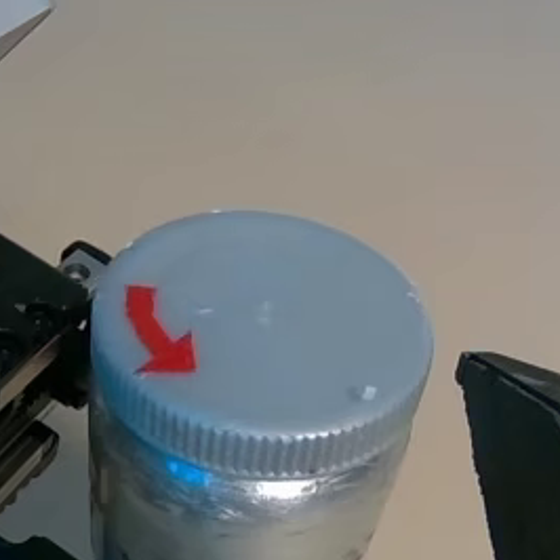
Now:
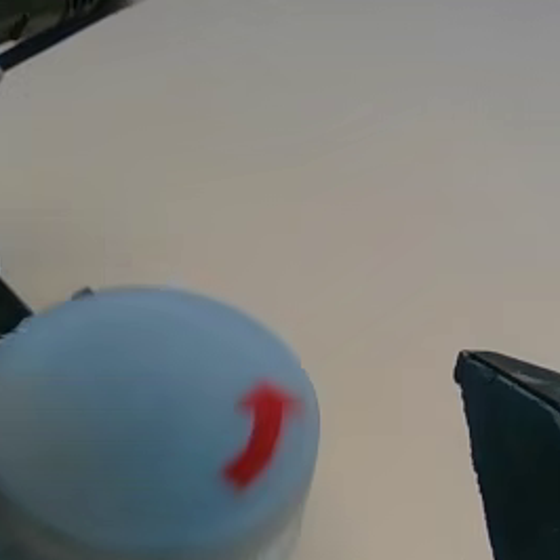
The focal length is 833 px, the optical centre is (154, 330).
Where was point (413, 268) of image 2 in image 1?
[292, 206]
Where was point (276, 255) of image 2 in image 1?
[161, 208]
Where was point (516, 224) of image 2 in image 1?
[375, 154]
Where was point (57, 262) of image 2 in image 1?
out of view
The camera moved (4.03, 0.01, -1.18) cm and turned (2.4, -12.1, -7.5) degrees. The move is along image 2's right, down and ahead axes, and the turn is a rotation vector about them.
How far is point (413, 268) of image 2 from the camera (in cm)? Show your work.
Match in image 1: (292, 206)
Lens distortion: small
Without the rotation = (292, 206) rotated by (-2.4, 12.1, 7.5) degrees = (495, 267)
Disparity in x = 495 - 413 = 82 px
Pixels from centre = 495 - 154 = 341 px
Depth = (focal length × move right - pixels from centre × move ahead) / disparity = (833 × 4.03 - 341 × (-1.18)) / 82 = (3356.99 - (-402.38)) / 82 = 3759.37 / 82 = 45.8 cm
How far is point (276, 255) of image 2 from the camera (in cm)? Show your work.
Match in image 1: (161, 208)
Lens distortion: small
Without the rotation = (161, 208) rotated by (-2.4, 12.1, 7.5) degrees = (353, 254)
Disparity in x = 353 - 276 = 77 px
Pixels from centre = 353 - 154 = 199 px
Depth = (focal length × move right - pixels from centre × move ahead) / disparity = (833 × 4.03 - 199 × (-1.18)) / 77 = (3356.99 - (-234.82)) / 77 = 3591.81 / 77 = 46.6 cm
